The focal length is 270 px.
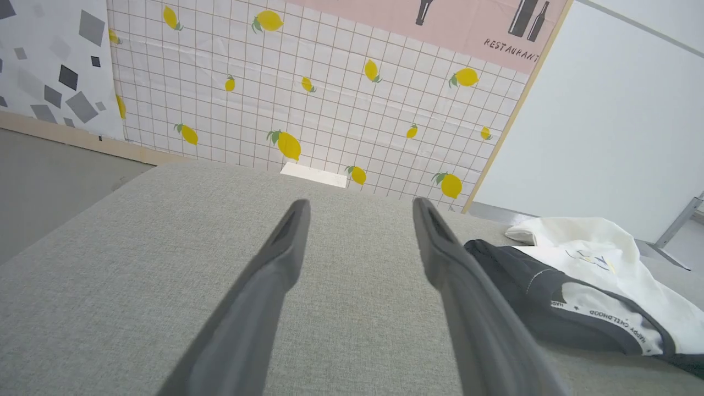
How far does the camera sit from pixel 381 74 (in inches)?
32.27

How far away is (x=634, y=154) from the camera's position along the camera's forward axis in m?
1.094

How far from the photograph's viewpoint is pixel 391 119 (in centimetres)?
88.4

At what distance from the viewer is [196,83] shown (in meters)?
0.852

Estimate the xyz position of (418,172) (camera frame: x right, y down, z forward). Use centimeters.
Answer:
(24.4, -5.7, 96.7)

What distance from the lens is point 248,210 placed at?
13.32 inches

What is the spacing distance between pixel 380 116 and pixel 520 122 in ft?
1.965

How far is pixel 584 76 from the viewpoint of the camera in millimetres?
960

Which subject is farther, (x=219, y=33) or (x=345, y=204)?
(x=219, y=33)

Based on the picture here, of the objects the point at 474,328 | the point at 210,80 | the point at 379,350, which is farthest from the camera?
the point at 210,80

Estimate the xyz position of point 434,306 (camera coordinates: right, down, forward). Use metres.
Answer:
(0.082, 0.114, 0.259)

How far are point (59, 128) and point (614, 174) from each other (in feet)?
7.362

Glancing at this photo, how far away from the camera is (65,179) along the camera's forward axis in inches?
33.19

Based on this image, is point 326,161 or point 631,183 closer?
point 326,161

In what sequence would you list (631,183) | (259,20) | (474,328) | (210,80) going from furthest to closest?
(631,183), (210,80), (259,20), (474,328)

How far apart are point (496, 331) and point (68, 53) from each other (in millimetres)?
1277

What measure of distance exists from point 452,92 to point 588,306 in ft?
2.348

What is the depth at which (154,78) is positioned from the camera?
84.8cm

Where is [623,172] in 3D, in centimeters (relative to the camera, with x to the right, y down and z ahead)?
(120.6, -6.7, 113.7)

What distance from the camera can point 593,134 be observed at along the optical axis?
106.2cm

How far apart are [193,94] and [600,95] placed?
1.468m

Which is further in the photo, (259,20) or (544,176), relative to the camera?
(544,176)

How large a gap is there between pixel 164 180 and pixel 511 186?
1.272 metres
